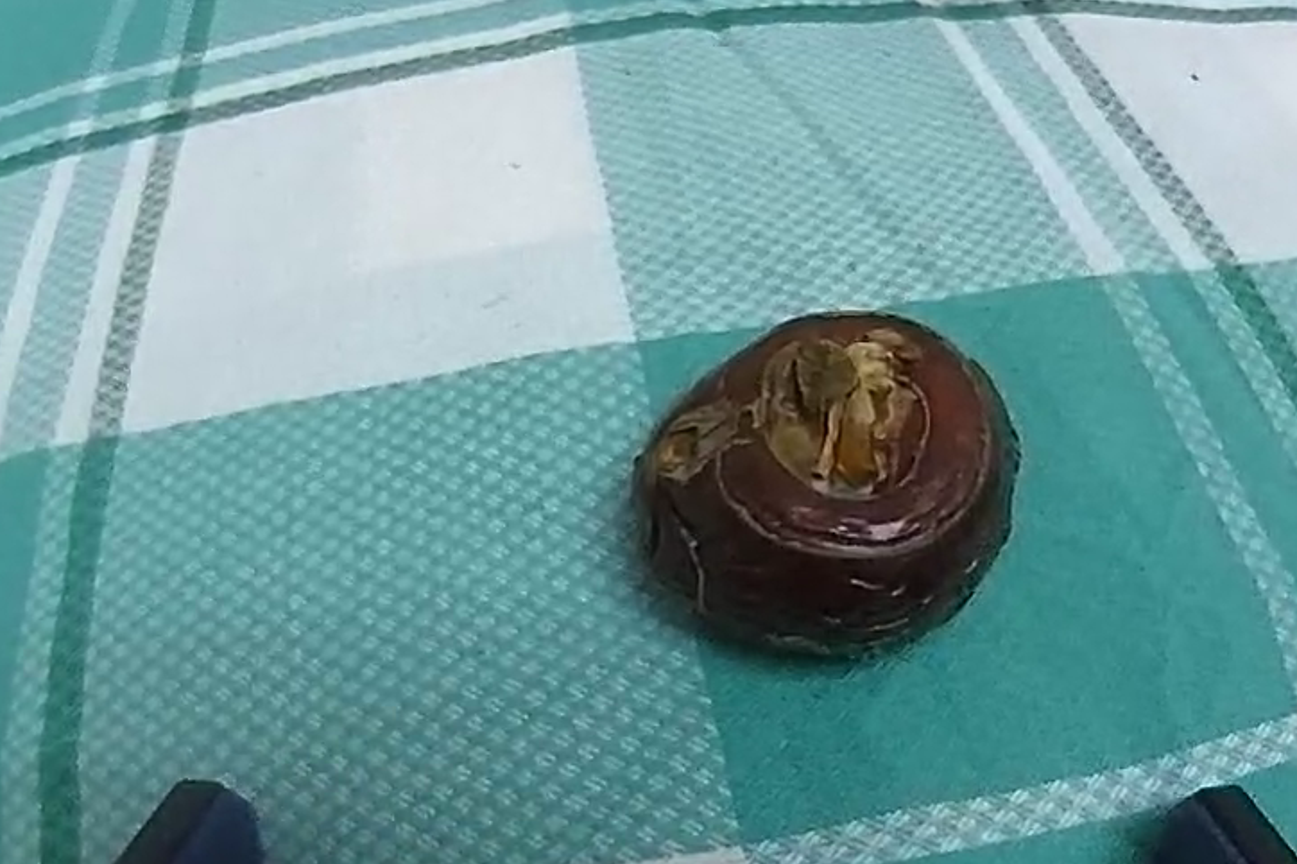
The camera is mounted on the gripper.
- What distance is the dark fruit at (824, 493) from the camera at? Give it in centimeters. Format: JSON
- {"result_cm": 11.3}
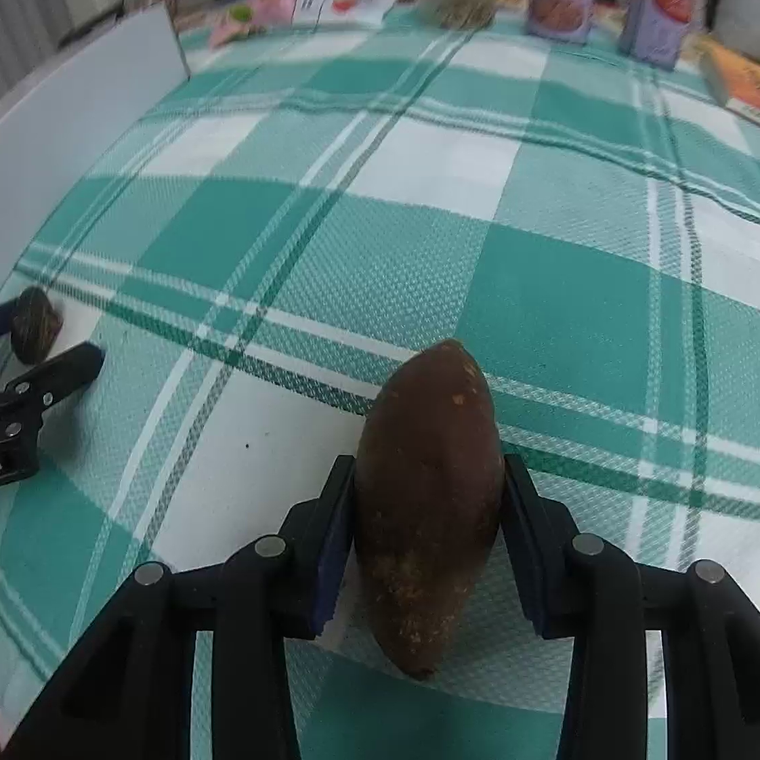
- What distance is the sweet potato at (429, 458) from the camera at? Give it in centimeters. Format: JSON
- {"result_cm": 9.2}
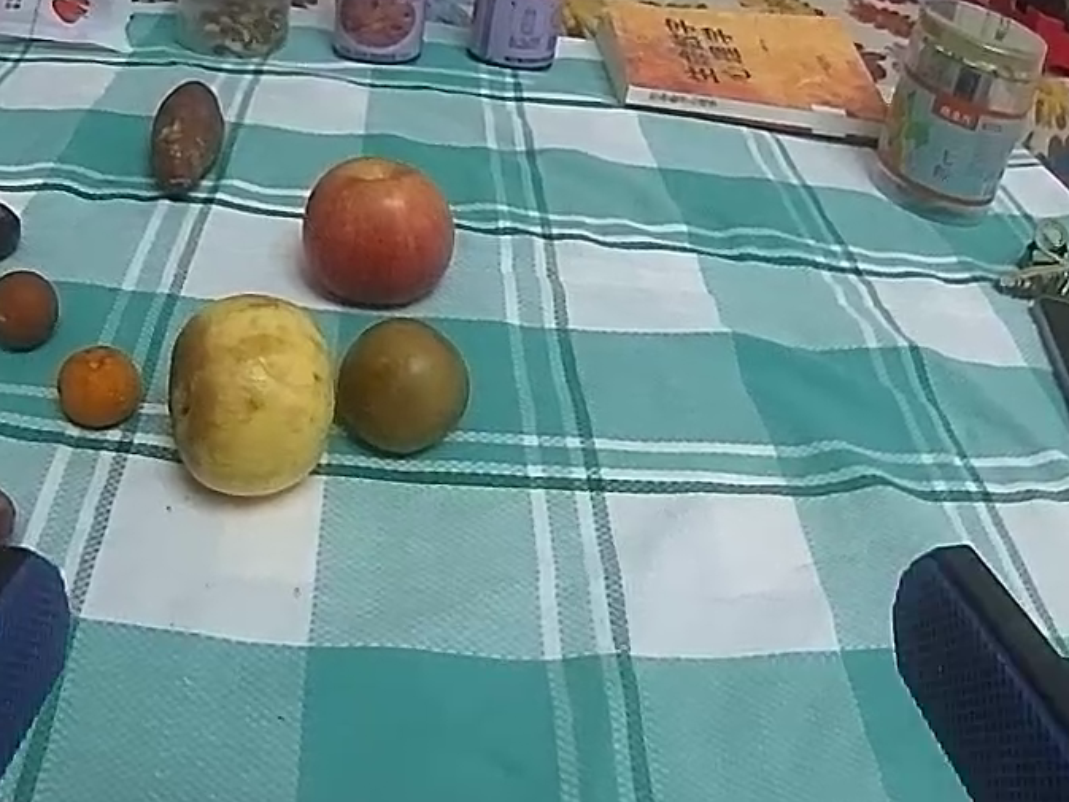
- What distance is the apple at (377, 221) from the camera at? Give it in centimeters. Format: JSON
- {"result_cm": 41.5}
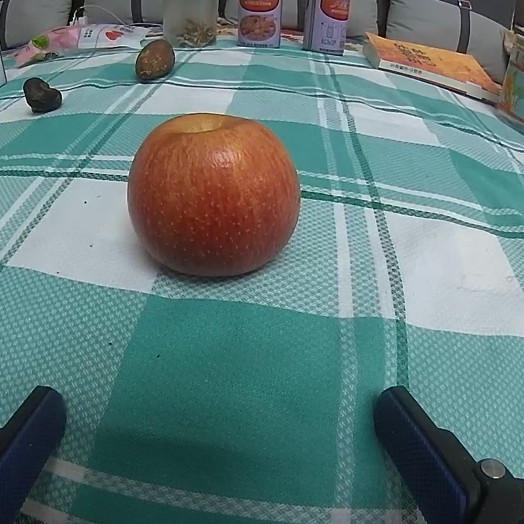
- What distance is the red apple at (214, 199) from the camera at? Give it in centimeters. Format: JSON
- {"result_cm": 11.6}
